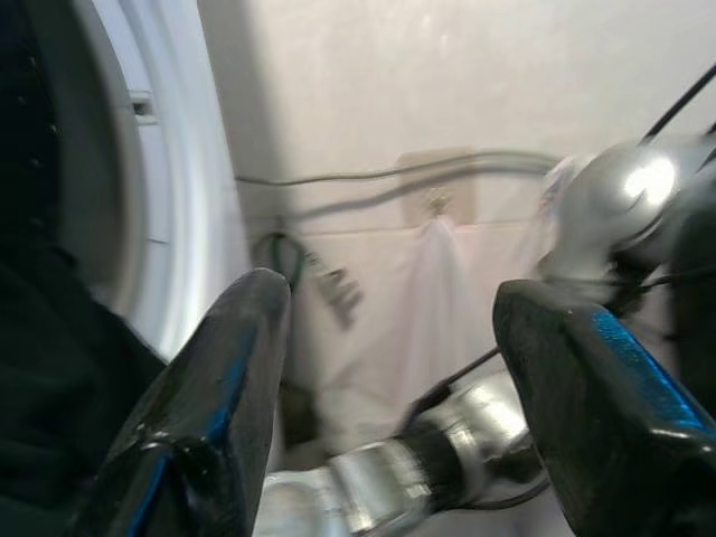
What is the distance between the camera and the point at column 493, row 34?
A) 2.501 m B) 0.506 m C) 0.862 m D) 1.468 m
B) 0.506 m
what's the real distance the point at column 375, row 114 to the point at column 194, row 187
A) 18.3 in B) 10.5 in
B) 10.5 in
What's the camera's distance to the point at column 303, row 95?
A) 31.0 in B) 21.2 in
B) 21.2 in
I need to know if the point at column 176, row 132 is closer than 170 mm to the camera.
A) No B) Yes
A) No
